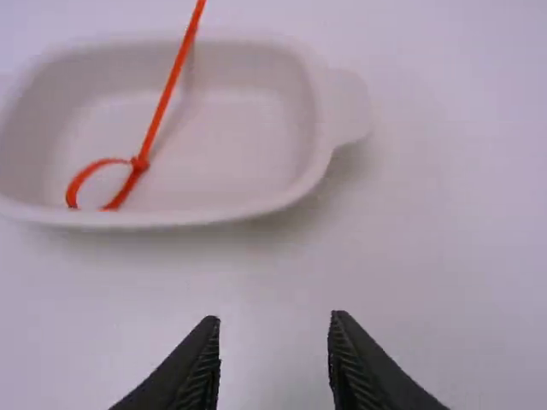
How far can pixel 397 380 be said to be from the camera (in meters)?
0.059

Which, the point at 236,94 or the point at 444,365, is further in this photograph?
the point at 236,94

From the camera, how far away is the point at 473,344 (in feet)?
0.536

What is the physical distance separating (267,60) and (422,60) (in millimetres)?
133

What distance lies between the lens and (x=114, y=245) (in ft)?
0.634

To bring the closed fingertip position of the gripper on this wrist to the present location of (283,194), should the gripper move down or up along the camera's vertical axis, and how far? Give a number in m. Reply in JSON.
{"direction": "up", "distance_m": 0.042}

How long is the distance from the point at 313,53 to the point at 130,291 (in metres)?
0.227

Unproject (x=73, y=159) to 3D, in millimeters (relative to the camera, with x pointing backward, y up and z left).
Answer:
(-222, 33, 135)

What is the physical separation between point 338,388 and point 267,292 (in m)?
0.097

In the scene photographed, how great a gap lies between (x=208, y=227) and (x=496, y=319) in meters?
0.161

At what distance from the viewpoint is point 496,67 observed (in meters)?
0.263

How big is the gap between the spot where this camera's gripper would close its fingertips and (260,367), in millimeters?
78

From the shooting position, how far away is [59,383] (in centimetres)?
15.9

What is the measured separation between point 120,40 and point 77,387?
0.209 metres

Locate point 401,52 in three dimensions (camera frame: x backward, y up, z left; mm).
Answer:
(-274, 129, -104)

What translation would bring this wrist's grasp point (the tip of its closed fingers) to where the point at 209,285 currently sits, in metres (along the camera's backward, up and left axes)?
(-0.087, -0.007, 0.036)

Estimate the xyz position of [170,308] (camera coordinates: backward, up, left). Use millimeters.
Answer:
(-176, -53, 55)

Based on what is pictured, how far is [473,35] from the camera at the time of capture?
0.283 metres

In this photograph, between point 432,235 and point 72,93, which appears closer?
point 432,235

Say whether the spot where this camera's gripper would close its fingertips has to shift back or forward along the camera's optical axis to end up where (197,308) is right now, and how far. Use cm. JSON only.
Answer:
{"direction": "forward", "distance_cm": 8.0}

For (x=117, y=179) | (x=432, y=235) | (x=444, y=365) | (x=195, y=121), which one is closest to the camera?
(x=444, y=365)

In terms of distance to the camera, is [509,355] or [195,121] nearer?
[509,355]

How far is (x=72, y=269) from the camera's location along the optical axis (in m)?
0.188

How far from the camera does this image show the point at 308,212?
0.202m

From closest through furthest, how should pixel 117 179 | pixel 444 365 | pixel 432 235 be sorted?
pixel 444 365 → pixel 432 235 → pixel 117 179

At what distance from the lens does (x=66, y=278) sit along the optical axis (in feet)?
0.608

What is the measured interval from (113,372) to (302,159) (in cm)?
15.2
